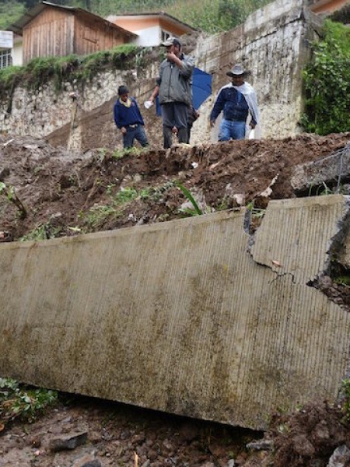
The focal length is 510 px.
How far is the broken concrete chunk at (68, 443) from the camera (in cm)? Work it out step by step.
Endpoints: (48, 444), (87, 438)
Real size: about 22.4 cm
Size in the image = sqrt((87 - 48)^2 + (444 - 438)^2) = 39 px
Depth = focal length * real size / size in the image = 510 * 22.4 / 39 = 292.9 cm
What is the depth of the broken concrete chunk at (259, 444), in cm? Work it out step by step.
Endpoints: (246, 445), (273, 443)
Real size: about 12.1 cm
Size in the image = sqrt((273 - 246)^2 + (445 - 443)^2) = 27 px
Depth = focal length * real size / size in the image = 510 * 12.1 / 27 = 228.6 cm
